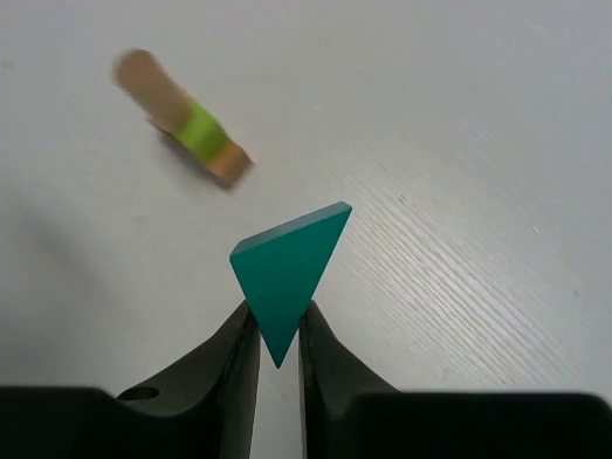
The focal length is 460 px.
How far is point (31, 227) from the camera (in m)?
0.352
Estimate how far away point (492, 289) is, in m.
0.279
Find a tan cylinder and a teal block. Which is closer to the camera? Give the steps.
Tan cylinder: at (142, 77), depth ~ 24.0 cm
Teal block: at (280, 264), depth ~ 12.4 cm
Compare the depths: 12.4 < 24.0
Answer: teal block
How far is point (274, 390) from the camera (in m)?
0.292
